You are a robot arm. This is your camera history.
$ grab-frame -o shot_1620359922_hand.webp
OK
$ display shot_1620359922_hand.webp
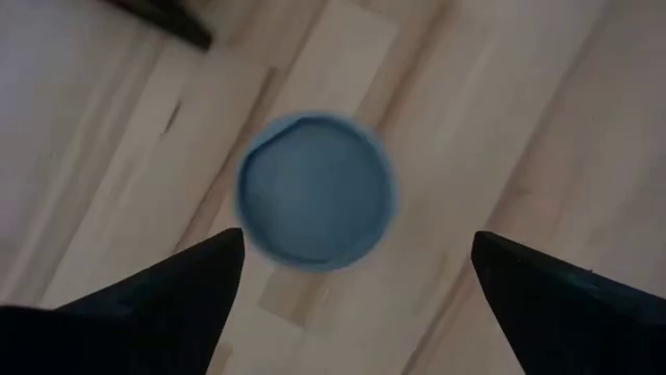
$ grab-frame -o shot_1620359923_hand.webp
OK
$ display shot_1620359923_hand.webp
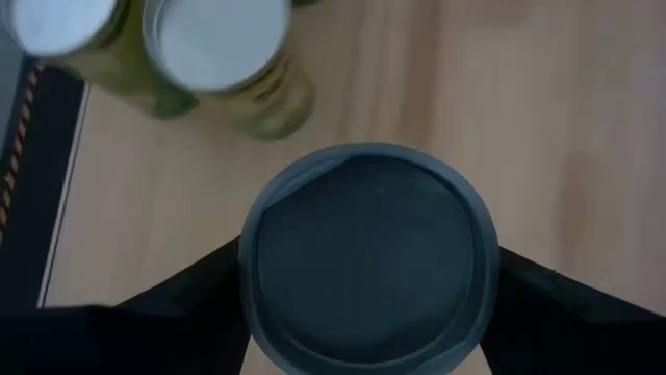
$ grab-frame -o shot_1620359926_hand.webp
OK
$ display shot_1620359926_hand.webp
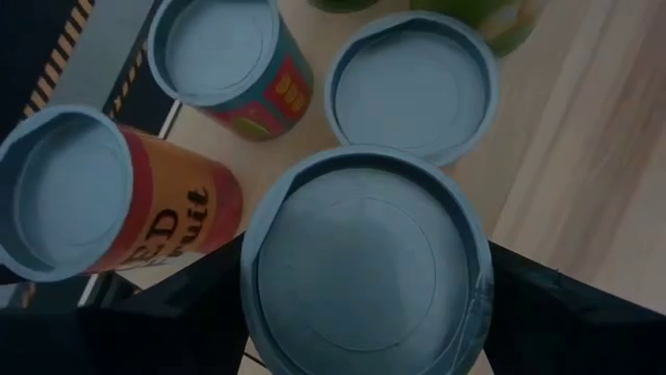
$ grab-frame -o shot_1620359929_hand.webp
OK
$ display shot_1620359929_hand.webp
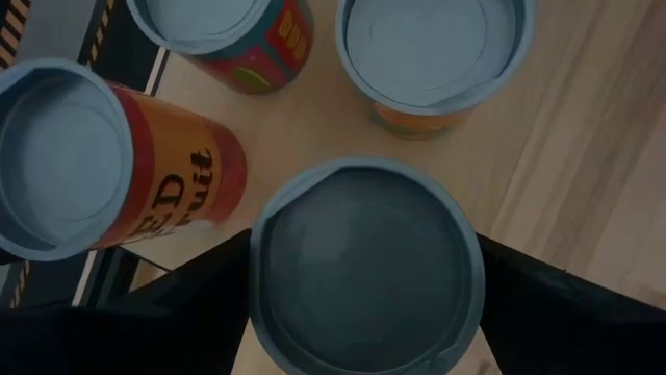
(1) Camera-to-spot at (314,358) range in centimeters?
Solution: 9.1 cm.
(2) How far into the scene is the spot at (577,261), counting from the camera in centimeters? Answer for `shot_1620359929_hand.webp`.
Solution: 19.4 cm.
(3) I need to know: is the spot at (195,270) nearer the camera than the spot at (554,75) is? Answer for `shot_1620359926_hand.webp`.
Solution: Yes.
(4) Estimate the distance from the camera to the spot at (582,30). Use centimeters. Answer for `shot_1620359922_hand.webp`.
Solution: 18.0 cm.
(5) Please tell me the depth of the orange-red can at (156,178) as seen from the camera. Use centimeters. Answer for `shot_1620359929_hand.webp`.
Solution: 10.9 cm.
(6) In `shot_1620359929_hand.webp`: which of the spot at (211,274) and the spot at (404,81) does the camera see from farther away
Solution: The spot at (404,81).
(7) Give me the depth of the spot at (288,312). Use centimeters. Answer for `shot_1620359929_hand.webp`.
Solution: 9.4 cm.
